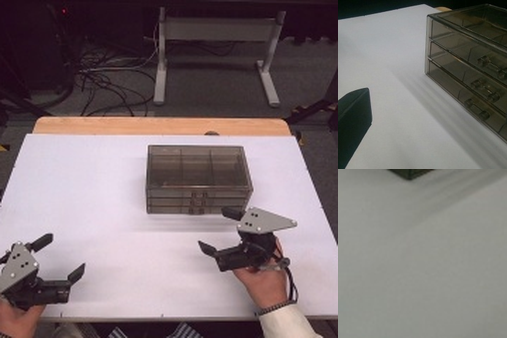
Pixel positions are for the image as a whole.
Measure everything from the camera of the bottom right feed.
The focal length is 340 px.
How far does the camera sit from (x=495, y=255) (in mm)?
242

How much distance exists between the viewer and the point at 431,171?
322mm

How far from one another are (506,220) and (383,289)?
0.119m

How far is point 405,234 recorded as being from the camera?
0.250m

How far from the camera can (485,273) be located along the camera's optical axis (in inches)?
8.95

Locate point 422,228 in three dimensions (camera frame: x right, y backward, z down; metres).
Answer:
(-0.001, -0.257, -0.019)

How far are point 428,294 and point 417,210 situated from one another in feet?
0.289

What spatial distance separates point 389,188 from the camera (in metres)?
0.296

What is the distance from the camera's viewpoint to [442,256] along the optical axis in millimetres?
235

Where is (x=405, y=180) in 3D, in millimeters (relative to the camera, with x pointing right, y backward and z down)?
(-17, -308, -65)

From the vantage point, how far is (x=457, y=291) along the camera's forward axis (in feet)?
0.701

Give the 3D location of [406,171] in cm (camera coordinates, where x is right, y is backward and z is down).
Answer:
(-1.5, -30.4, -7.3)

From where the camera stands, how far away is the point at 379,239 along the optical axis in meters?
0.244

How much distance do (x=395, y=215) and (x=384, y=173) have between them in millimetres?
68

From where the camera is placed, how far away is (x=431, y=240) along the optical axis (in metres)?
0.248
